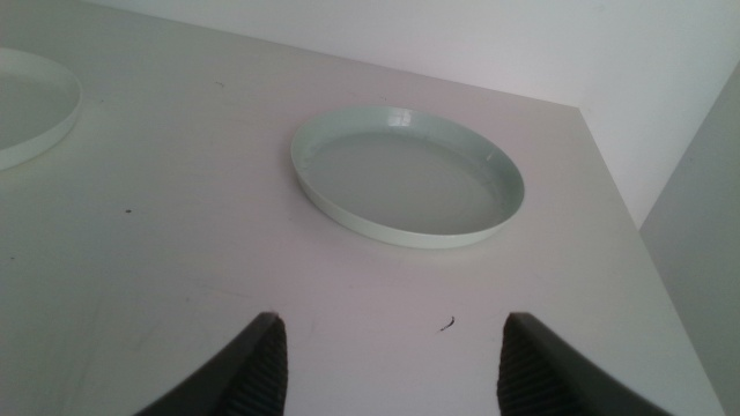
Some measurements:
Is the mint green bowl at pixel (405, 173) on the gripper's line, within 2.2 cm? Write 1 for yes and 0 for no. Answer: 0
Along the direction of approach, how far does the mint green bowl at pixel (405, 173) lie ahead of the tips? Measure in cm. Answer: 31.3
